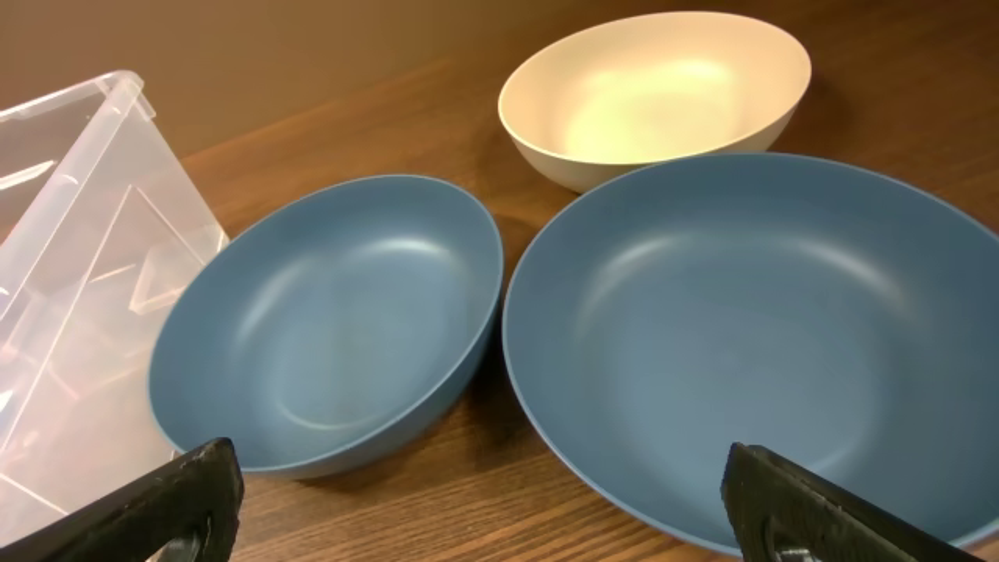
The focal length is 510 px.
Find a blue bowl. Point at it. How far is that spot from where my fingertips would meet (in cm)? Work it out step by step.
Where the fingertips would meet: pixel (493, 465), depth ≈ 9.5 cm
Blue bowl: pixel (320, 345), depth ≈ 31.1 cm
Forward = object depth − fingertip depth = 31.1 − 9.5 = 21.6 cm
Right of the fingertips ≈ -10.7 cm
Down from the fingertips ≈ 0.6 cm
Total distance = √(forward² + right² + down²) = √(21.6² + (-10.7)² + 0.6²) = 24.1 cm
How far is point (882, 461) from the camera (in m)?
0.192
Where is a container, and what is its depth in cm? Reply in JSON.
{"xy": [113, 234], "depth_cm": 27.9}
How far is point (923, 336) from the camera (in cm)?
21.5
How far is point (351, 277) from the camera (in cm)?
34.4
